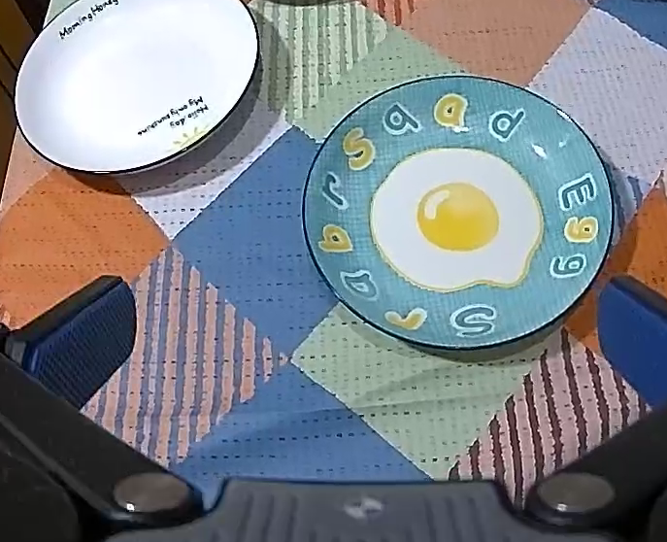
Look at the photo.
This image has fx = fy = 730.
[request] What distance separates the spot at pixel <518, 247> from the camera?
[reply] 46.1 cm
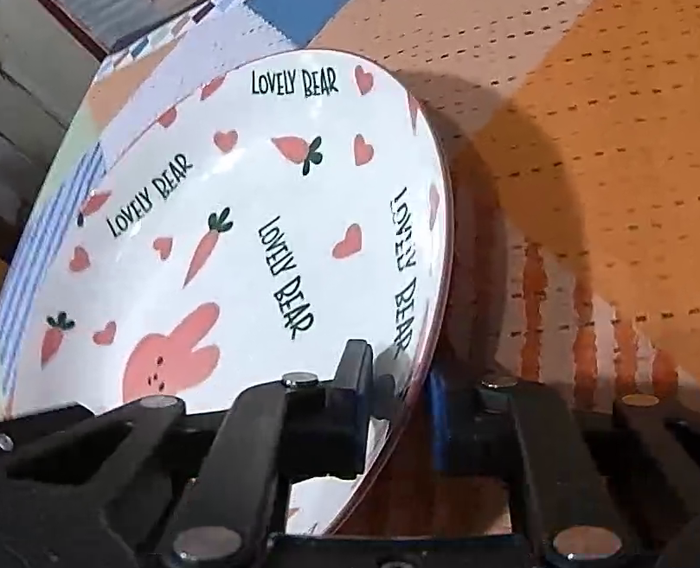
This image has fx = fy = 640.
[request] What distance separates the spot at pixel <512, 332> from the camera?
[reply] 16.6 cm
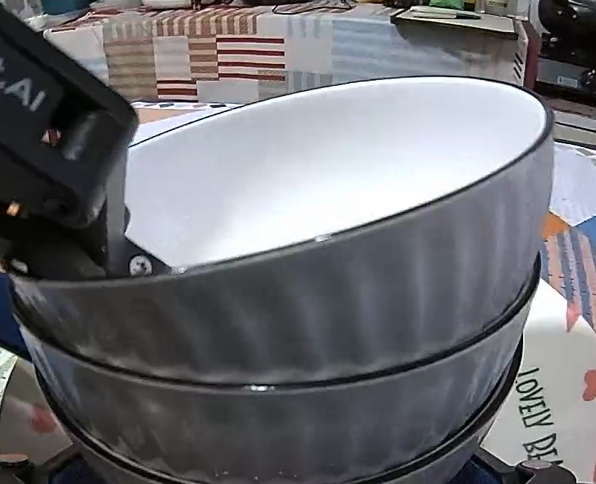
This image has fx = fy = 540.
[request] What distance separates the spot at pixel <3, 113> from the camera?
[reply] 6.2 cm
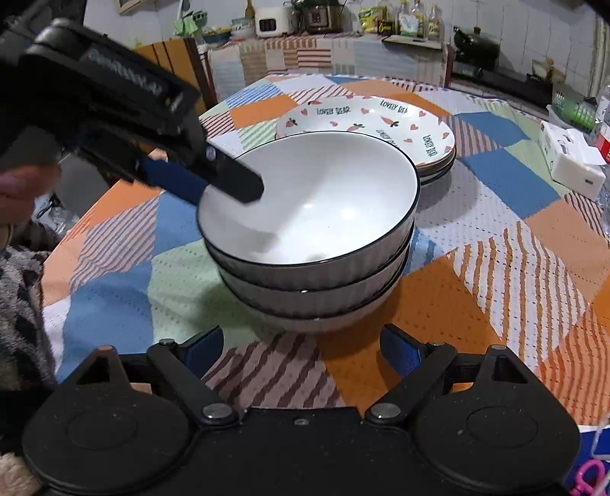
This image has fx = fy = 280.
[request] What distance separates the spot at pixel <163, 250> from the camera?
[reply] 26.4 cm
